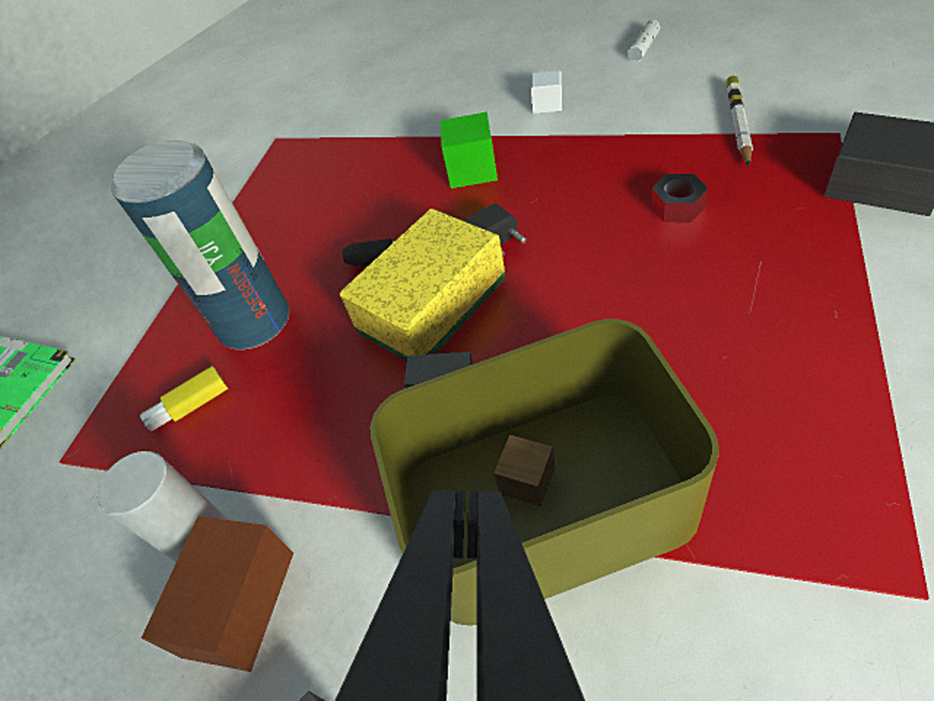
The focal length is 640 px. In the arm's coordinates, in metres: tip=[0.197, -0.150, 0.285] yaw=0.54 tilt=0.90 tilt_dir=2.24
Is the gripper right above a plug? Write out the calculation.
Plug: at (184, 399)
Going straight down, the gripper lands at: (533, 686)
Error right in the image ≈ -0.211 m
Error up in the image ≈ 0.164 m
Image right, in the arm's axes = (cos(yaw), sin(yaw)) = (cos(0.54), sin(0.54)) = (0.858, 0.514)
Image up, in the arm's axes = (-sin(yaw), cos(yaw)) = (-0.514, 0.858)
Move = error right × image right + error up × image up = -0.211 × (0.858, 0.514) + 0.164 × (-0.514, 0.858) = (-0.265, 0.032) m
New position = tip + move = (0.197, -0.150) + (-0.265, 0.032) = (-0.068, -0.118) m
Length of the move = √((-0.265)² + 0.032²) = 0.267 m
Lined up (within 0.02 m)? 0.267 ≥ 0.02, so no
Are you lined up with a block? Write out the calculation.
Block: at (524, 470)
Going straight down, the gripper lands at: (533, 686)
Error right in the image ≈ 0.002 m
Error up in the image ≈ 0.091 m
Image right, in the arm's axes = (cos(yaw), sin(yaw)) = (cos(0.54), sin(0.54)) = (0.858, 0.514)
Image up, in the arm's axes = (-sin(yaw), cos(yaw)) = (-0.514, 0.858)
Move = error right × image right + error up × image up = 0.002 × (0.858, 0.514) + 0.091 × (-0.514, 0.858) = (-0.045, 0.079) m
New position = tip + move = (0.197, -0.150) + (-0.045, 0.079) = (0.152, -0.071) m
Length of the move = √((-0.045)² + 0.079²) = 0.091 m
Lined up (within 0.02 m)? 0.091 ≥ 0.02, so no
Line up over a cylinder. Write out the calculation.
Cylinder: at (153, 501)
Going straight down, the gripper lands at: (533, 686)
Error right in the image ≈ -0.168 m
Error up in the image ≈ 0.067 m
Image right, in the arm's axes = (cos(yaw), sin(yaw)) = (cos(0.54), sin(0.54)) = (0.858, 0.514)
Image up, in the arm's axes = (-sin(yaw), cos(yaw)) = (-0.514, 0.858)
Move = error right × image right + error up × image up = -0.168 × (0.858, 0.514) + 0.067 × (-0.514, 0.858) = (-0.179, -0.029) m
New position = tip + move = (0.197, -0.150) + (-0.179, -0.029) = (0.018, -0.179) m
Length of the move = √((-0.179)² + (-0.029)²) = 0.181 m
Lined up already (within 0.02 m)? 0.181 ≥ 0.02, so no
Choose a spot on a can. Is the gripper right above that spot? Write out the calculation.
Can: at (202, 241)
Going straight down, the gripper lands at: (533, 686)
Error right in the image ≈ -0.170 m
Error up in the image ≈ 0.210 m
Image right, in the arm's axes = (cos(yaw), sin(yaw)) = (cos(0.54), sin(0.54)) = (0.858, 0.514)
Image up, in the arm's axes = (-sin(yaw), cos(yaw)) = (-0.514, 0.858)
Move = error right × image right + error up × image up = -0.170 × (0.858, 0.514) + 0.210 × (-0.514, 0.858) = (-0.254, 0.093) m
New position = tip + move = (0.197, -0.150) + (-0.254, 0.093) = (-0.057, -0.057) m
Length of the move = √((-0.254)² + 0.093²) = 0.270 m
Lined up (within 0.02 m)? 0.270 ≥ 0.02, so no
